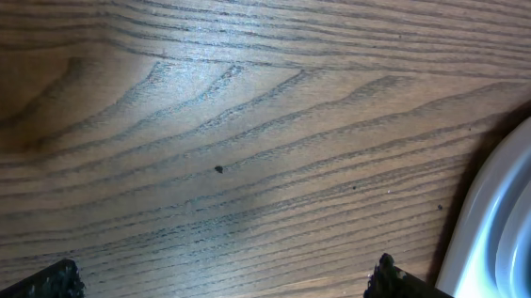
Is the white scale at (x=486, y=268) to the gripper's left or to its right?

Right

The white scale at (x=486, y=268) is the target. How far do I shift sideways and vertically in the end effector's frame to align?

169 mm right and 74 mm down

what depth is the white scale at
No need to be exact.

~200 mm

